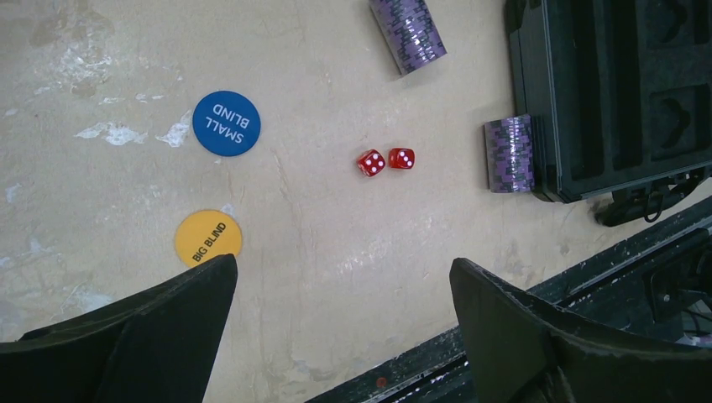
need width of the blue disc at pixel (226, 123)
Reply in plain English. Roughly 4.9 cm.
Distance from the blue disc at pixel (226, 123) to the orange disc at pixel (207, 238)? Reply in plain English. They're about 8.8 cm apart.
